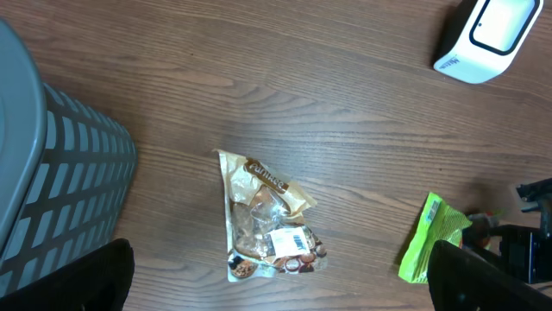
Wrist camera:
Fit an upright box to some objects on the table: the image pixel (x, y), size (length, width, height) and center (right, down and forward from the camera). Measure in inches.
- brown snack bag: [267, 235], [7.3, 5.4, 2.0], [-0.3, 3.3, 15.9] in

